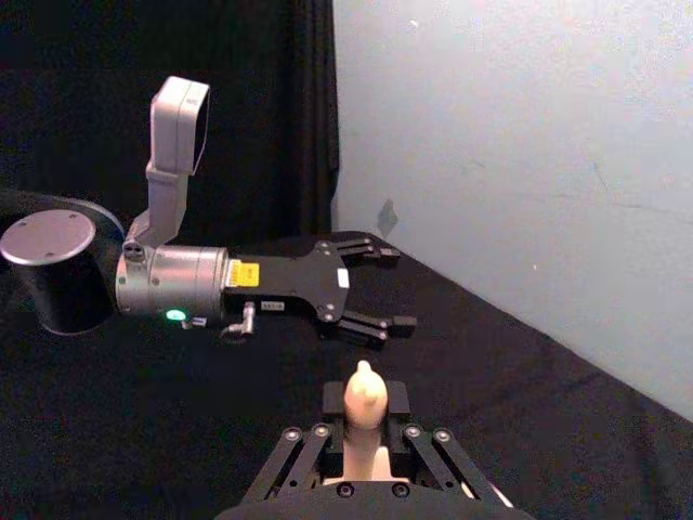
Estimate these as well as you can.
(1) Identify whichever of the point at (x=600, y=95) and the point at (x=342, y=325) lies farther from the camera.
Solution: the point at (x=600, y=95)
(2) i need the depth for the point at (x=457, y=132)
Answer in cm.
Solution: 60.3 cm
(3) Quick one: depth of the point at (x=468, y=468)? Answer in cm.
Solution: 11.9 cm
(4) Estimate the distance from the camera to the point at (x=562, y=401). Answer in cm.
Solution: 40.5 cm
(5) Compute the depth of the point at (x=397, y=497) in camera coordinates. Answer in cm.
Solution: 9.4 cm
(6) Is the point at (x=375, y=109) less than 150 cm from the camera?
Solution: yep
